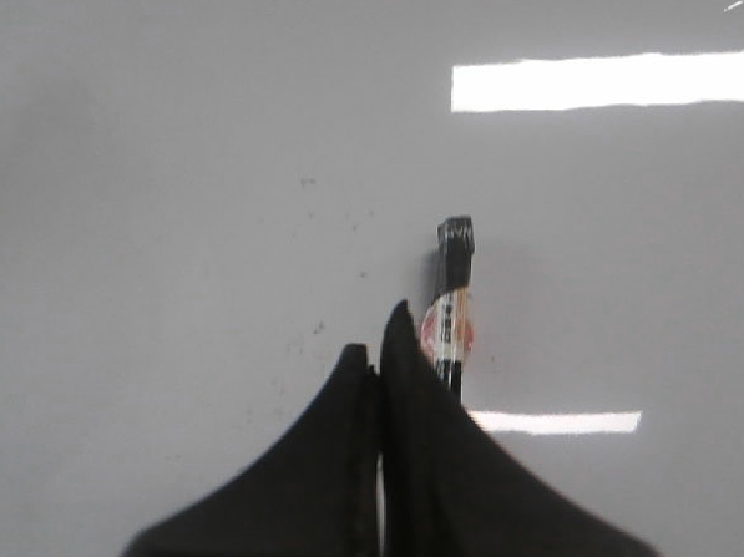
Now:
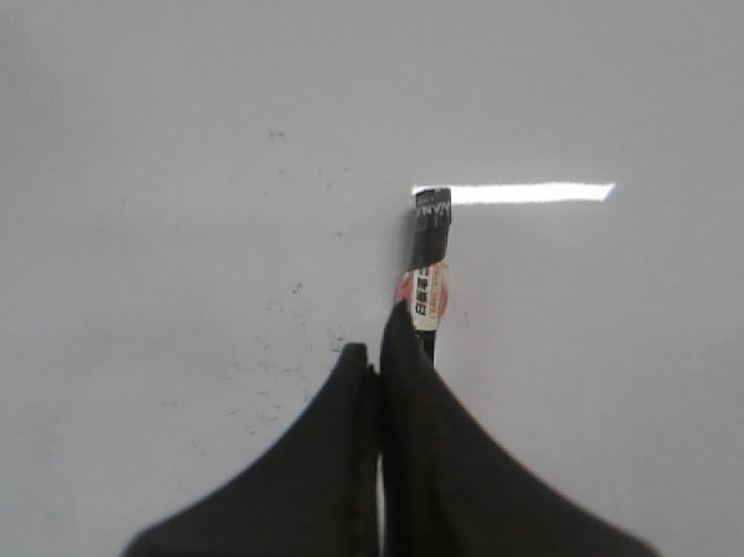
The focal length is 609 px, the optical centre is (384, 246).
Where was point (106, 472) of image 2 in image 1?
[91, 531]
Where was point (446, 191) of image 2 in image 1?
[467, 218]
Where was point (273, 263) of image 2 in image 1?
[297, 300]
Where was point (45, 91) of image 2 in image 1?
[105, 146]
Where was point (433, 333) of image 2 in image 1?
[459, 365]
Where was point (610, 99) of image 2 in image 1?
[617, 155]
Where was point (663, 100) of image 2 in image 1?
[667, 156]
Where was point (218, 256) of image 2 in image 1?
[243, 291]
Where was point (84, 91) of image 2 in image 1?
[139, 146]
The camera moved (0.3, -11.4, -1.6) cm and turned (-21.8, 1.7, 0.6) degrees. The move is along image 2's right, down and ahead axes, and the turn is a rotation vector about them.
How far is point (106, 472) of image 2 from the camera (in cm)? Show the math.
In image 1: (91, 531)
Lens distortion: small
Without the rotation = (91, 531) rotated by (21.8, -1.7, -0.6) degrees = (99, 286)
Disparity in y = 286 − 472 = -186 px
Pixels from centre = 286 − 246 = 40 px
Depth = (focal length × move down − pixels from centre × move ahead) ÷ disparity = (609 × (-11.4) − 40 × (-1.6)) ÷ (-186) = (-6942.6 − (-64)) ÷ (-186) = -6878.6 ÷ (-186) = 37.0 cm
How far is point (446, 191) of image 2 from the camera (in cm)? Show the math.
In image 1: (467, 218)
Lens distortion: small
Without the rotation = (467, 218) rotated by (21.8, -1.7, -0.6) degrees = (454, -31)
Disparity in y = -31 − 191 = -222 px
Pixels from centre = -31 − 246 = -277 px
Depth = (focal length × move down − pixels from centre × move ahead) ÷ disparity = (609 × (-11.4) − (-277) × (-1.6)) ÷ (-222) = (-6942.6 − 443.2) ÷ (-222) = -7385.8 ÷ (-222) = 33.3 cm
